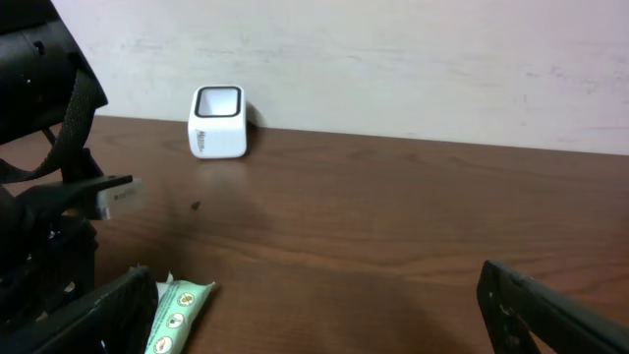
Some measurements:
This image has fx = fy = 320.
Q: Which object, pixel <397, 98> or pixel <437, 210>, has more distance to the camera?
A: pixel <397, 98>
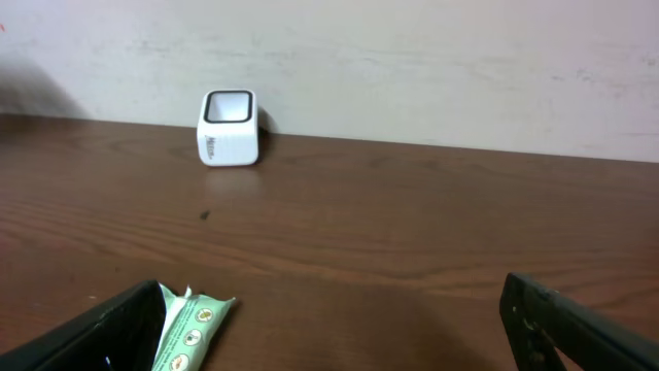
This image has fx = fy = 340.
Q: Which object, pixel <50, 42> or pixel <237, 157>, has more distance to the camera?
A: pixel <50, 42>
